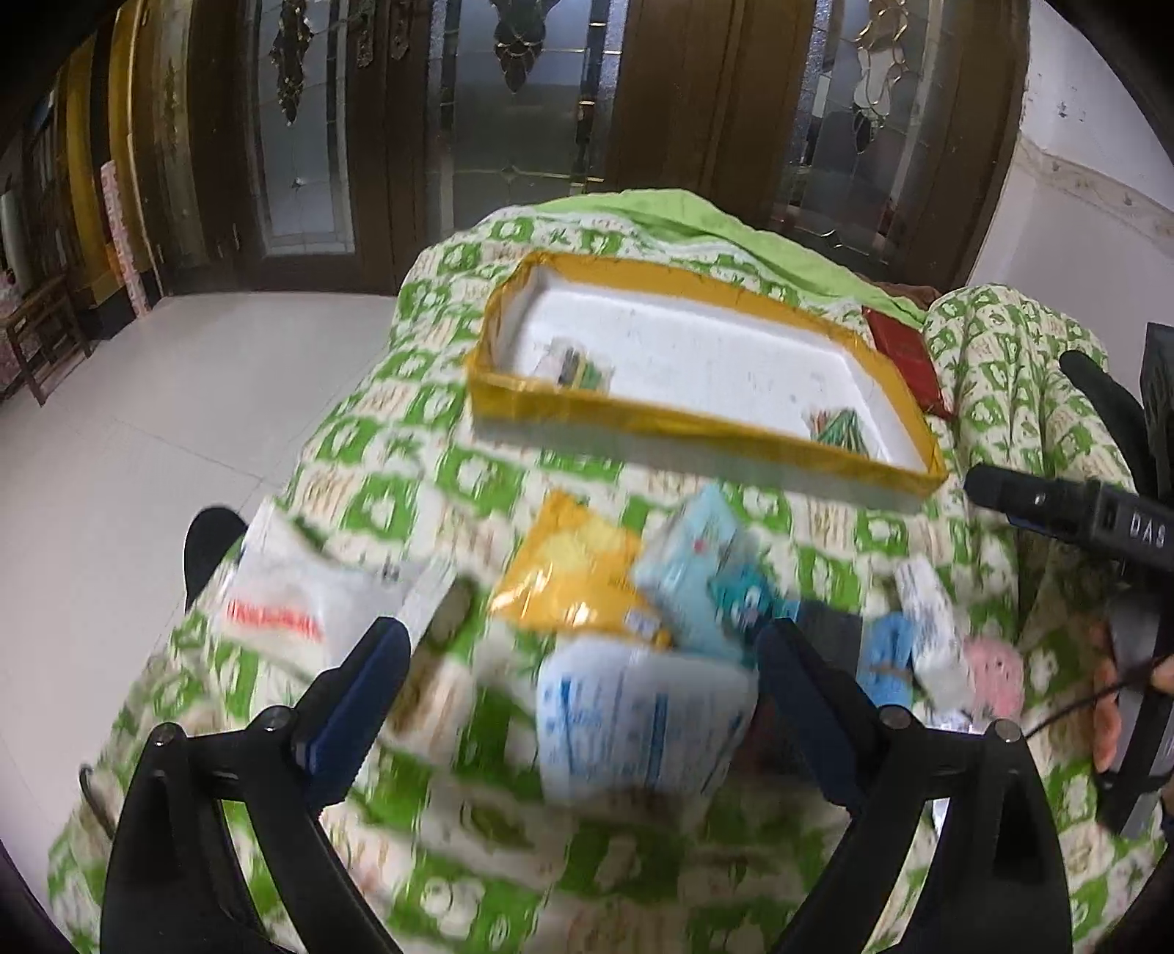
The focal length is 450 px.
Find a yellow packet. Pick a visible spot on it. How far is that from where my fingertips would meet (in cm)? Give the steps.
Where the fingertips would meet: pixel (583, 611), depth ≈ 13.1 cm
Yellow packet: pixel (571, 572), depth ≈ 16.8 cm
Ahead = object depth - fingertip depth = 16.8 - 13.1 = 3.7 cm
Right of the fingertips ≈ -0.4 cm
Down from the fingertips ≈ -0.5 cm
Distance = sqrt(ahead^2 + right^2 + down^2) = sqrt(3.7^2 + (-0.4)^2 + (-0.5)^2) = 3.8 cm
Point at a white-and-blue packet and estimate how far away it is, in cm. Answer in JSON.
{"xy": [639, 718], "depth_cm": 13.2}
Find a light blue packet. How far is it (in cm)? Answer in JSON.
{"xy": [698, 557], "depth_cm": 15.9}
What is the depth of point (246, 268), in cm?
127.4
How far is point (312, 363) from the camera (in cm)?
104.1
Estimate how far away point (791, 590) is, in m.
0.20
